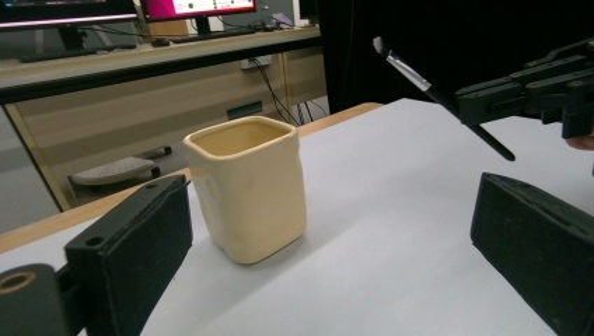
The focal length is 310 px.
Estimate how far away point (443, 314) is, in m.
0.212
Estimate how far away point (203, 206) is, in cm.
27.7
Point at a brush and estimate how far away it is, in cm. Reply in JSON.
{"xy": [422, 79], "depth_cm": 22.4}
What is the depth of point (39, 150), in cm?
114.9
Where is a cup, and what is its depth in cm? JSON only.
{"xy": [248, 189], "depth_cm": 23.6}
